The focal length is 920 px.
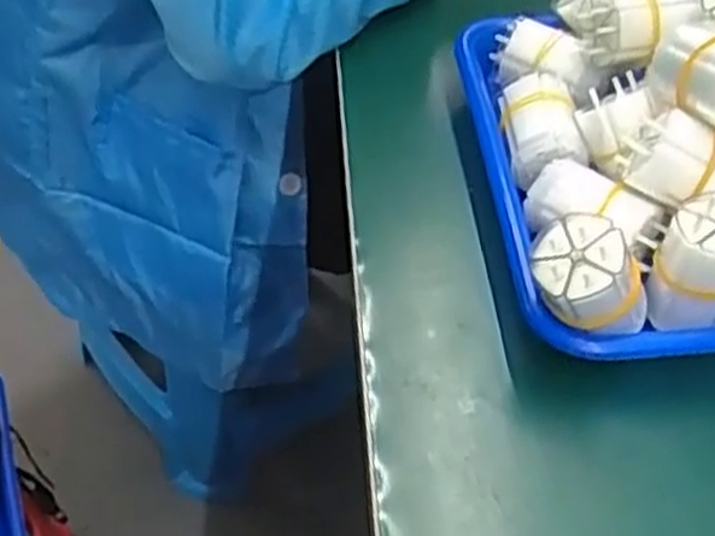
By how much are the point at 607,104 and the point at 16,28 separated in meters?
0.496

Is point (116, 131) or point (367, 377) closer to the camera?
point (367, 377)

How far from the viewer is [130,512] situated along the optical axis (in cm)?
113.9

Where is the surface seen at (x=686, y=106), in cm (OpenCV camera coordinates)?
(14.7, -7.2, 41.5)

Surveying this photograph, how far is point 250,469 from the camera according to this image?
1143mm

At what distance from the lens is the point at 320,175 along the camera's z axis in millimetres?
855

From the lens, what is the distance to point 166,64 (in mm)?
718

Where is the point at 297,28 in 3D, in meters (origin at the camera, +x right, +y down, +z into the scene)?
(-0.035, -0.140, 0.542)

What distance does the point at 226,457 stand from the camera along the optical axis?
114.8 centimetres

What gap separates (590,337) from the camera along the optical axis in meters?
0.392

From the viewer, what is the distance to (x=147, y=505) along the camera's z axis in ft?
3.746

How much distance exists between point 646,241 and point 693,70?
0.253ft

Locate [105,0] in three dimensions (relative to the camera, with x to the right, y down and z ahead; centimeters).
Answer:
(-19.0, -20.1, 69.3)

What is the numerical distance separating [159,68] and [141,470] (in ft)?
2.034

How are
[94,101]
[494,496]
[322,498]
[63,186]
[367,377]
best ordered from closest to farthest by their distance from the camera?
[494,496] → [367,377] → [94,101] → [63,186] → [322,498]

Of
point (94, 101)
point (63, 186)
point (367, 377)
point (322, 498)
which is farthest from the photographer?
point (322, 498)

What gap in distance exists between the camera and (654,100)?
440 millimetres

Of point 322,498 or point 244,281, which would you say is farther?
point 322,498

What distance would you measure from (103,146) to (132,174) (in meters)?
0.033

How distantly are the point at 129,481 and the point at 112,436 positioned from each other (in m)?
0.068

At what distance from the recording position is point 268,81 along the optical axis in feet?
1.850

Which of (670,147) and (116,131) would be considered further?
(116,131)

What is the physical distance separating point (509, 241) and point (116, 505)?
2.818 ft
